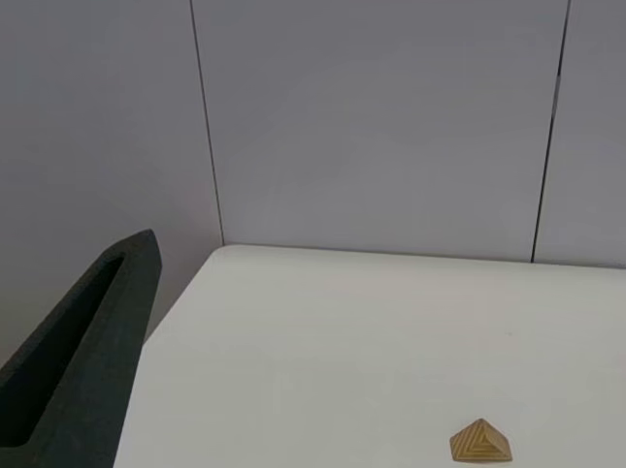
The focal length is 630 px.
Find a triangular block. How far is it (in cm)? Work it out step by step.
Location: (480, 444)
Edges: (449, 442), (507, 439)
Apparent size = sqrt((507 - 449)**2 + (442 - 439)**2) = 58 px
Real size ~ 4.6 cm
Distance from the camera = focal length * real size / apparent size = 630 * 4.6 / 58 = 50.0 cm
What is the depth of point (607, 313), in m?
0.669
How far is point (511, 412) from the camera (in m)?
0.546
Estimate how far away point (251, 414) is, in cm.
54.9
